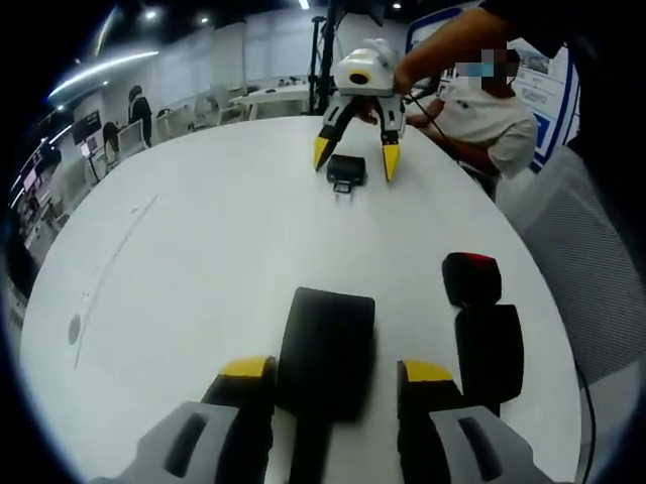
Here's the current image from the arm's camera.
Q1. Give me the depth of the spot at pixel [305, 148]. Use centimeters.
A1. 35.5

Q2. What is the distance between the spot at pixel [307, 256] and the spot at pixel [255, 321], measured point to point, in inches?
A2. 2.8

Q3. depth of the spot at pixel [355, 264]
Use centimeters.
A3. 18.2

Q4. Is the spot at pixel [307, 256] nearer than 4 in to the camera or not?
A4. No.

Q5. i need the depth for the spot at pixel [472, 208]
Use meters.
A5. 0.262

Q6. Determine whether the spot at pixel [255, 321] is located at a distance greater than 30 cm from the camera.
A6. No.

